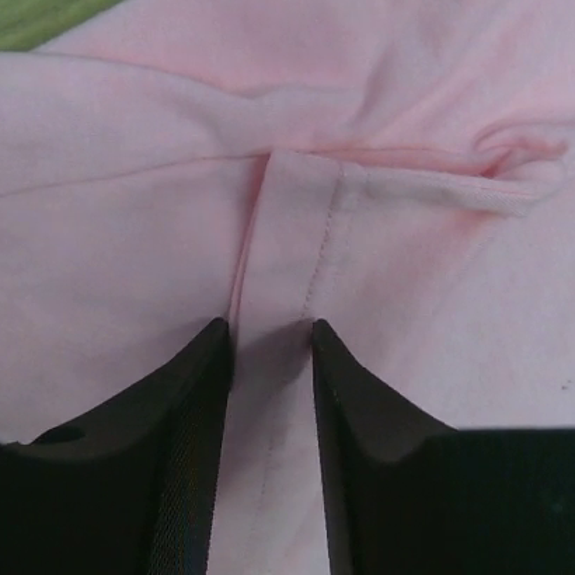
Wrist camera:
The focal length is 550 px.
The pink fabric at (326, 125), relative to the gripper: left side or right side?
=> Right
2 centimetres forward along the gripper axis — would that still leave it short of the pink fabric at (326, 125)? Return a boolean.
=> True
